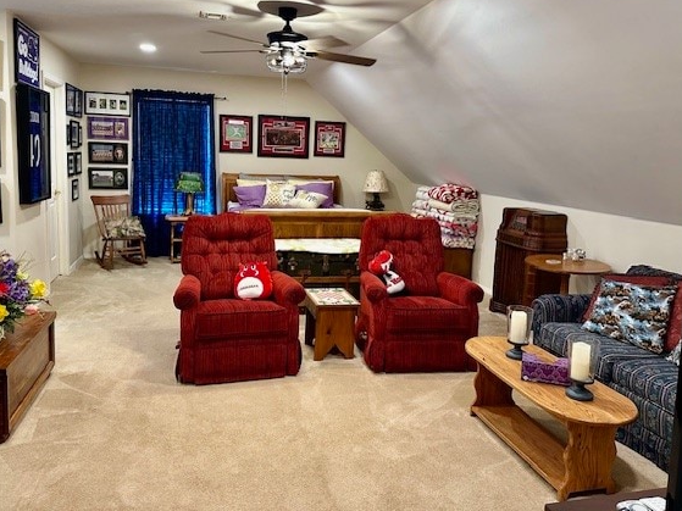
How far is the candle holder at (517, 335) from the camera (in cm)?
284.2
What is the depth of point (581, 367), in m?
2.400
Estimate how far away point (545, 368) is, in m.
2.535
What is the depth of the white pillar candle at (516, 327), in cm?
283.6
